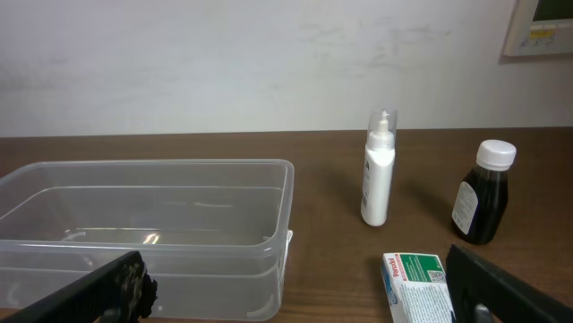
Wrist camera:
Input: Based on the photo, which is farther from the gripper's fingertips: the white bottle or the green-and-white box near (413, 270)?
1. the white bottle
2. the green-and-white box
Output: 1.
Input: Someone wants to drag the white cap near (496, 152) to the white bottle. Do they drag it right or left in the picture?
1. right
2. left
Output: 2.
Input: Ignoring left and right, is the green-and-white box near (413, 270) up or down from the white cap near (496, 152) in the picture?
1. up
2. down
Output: 2.
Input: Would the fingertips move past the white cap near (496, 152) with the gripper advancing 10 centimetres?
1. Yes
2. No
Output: 2.
